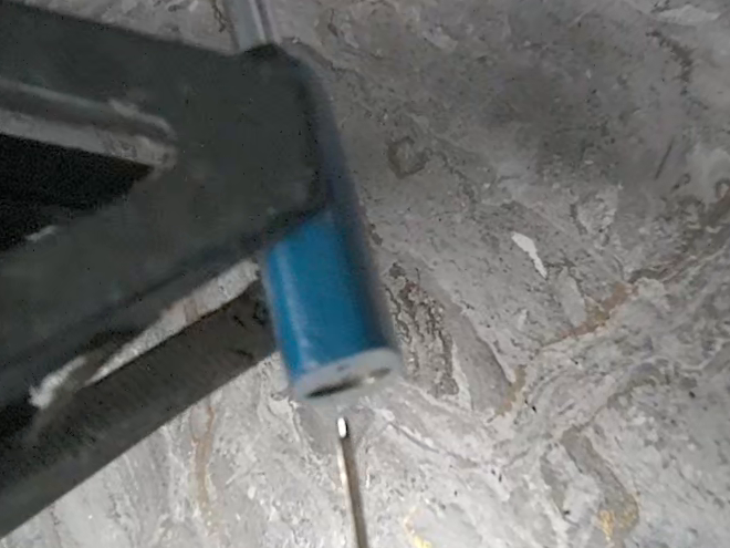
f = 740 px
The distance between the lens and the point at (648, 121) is 7.5 inches.
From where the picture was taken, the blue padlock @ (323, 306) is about 3.2 inches away.
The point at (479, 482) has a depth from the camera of 7.7 inches.
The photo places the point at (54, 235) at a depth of 2.9 inches.
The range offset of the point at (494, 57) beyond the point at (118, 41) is 5.4 inches.
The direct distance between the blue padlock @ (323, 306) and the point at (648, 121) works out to 5.5 inches.
